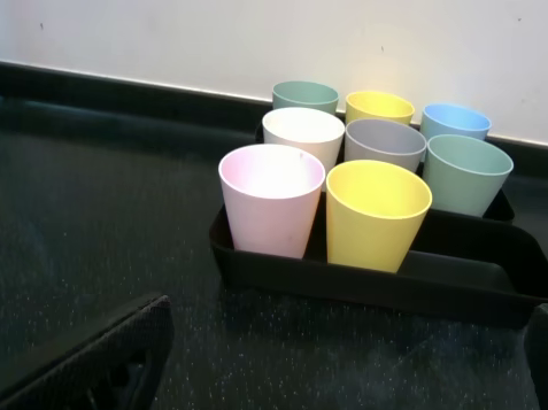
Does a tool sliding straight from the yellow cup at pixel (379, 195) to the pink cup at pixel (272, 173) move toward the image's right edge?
no

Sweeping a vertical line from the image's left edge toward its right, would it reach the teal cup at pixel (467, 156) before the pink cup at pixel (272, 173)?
no

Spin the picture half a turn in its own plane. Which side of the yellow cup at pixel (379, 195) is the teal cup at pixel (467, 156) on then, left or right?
left

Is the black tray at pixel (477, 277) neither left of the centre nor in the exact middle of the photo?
yes

